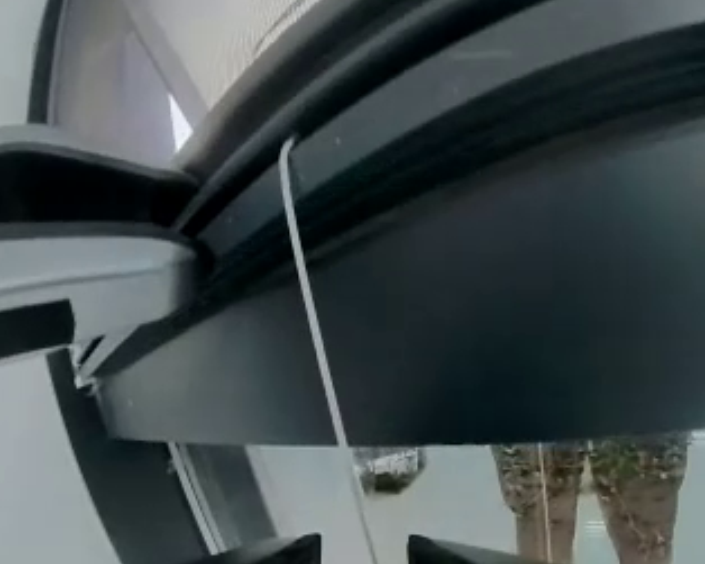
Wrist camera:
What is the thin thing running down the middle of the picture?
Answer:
A pale cord or thin rod
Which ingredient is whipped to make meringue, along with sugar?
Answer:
Egg whites
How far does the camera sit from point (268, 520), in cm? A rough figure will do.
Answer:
39cm
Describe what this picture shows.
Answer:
A wrist camera looks past two dark gripper tips at a large dark curved panel with a thin pale cord or rod running down it, with light grey parts on the left and patterned shapes reflected or seen at the bottom right.
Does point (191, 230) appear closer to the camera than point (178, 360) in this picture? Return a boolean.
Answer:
true
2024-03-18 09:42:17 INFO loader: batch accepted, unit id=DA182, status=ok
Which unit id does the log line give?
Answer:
DA182
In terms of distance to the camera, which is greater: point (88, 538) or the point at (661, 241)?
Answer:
point (88, 538)
